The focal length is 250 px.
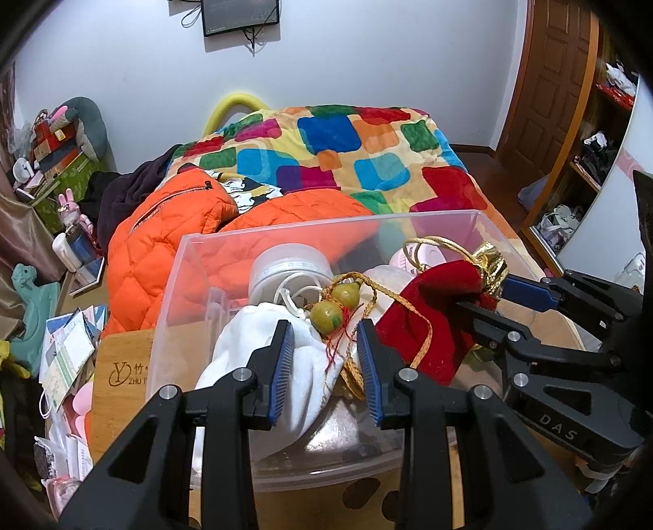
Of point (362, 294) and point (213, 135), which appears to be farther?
point (213, 135)

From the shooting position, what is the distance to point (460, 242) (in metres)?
0.22

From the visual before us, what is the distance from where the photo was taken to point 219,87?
3.511 ft

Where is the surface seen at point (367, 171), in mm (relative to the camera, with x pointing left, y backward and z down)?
(-102, -593, -235)

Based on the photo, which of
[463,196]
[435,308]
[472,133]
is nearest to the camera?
[435,308]

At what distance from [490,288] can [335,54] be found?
1.57 meters

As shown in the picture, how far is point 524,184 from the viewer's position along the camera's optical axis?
1571mm

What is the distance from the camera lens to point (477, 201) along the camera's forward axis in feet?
1.66

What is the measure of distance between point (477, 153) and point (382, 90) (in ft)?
3.94

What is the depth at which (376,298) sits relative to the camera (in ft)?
0.47

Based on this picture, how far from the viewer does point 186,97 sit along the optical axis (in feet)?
3.41

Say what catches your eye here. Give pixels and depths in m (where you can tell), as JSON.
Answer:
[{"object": "white cloth bag", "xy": [240, 334], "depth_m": 0.125}, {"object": "clear plastic bin", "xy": [191, 285]}, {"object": "patchwork blanket", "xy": [347, 142], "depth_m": 0.613}, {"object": "round white jar", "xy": [289, 265], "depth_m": 0.157}, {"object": "orange jacket", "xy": [171, 228], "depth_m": 0.255}, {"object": "gourd charm", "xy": [335, 310], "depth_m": 0.131}]

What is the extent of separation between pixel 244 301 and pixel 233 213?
14.8 centimetres

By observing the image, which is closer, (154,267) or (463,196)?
(154,267)

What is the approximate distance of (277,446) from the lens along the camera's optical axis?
102 mm

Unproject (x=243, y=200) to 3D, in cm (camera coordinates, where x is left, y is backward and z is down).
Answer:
(13.5, -38.6, -10.5)

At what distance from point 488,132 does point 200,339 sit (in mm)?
2608

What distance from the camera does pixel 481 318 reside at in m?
0.11
